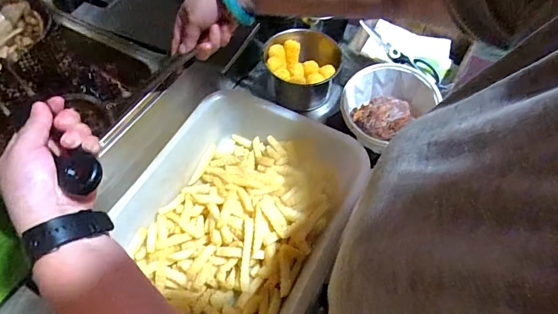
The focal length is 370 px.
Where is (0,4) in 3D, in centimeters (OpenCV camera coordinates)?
(-38.5, -21.1, 51.4)

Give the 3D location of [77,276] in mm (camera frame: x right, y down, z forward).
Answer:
(-141, 84, 261)

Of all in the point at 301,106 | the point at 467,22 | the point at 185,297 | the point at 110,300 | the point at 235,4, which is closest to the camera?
the point at 110,300

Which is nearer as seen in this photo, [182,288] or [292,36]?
[182,288]

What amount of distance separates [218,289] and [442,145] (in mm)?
387

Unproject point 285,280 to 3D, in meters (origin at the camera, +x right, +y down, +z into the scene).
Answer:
(0.009, 0.174, 0.523)

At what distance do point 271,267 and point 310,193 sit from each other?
0.123 meters

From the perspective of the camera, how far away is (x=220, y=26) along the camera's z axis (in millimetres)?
471

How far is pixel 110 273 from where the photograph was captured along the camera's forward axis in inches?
10.84

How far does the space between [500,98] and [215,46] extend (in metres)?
0.354

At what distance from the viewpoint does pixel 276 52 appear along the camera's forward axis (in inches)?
28.48

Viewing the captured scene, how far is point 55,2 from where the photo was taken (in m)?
0.649

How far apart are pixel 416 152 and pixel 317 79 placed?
1.404ft

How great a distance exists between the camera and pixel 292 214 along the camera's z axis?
1.812ft

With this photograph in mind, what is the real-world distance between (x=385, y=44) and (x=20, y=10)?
1.968 feet

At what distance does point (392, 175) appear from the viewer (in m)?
0.293

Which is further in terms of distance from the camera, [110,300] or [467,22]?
[467,22]

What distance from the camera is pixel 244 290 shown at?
510mm

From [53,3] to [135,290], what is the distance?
591mm

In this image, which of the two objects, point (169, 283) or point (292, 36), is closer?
point (169, 283)

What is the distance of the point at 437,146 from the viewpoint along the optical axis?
27.0 cm

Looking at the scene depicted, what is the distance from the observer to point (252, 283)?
1.692ft

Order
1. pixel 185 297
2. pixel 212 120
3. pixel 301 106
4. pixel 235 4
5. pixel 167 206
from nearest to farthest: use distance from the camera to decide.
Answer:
pixel 235 4 < pixel 185 297 < pixel 167 206 < pixel 212 120 < pixel 301 106
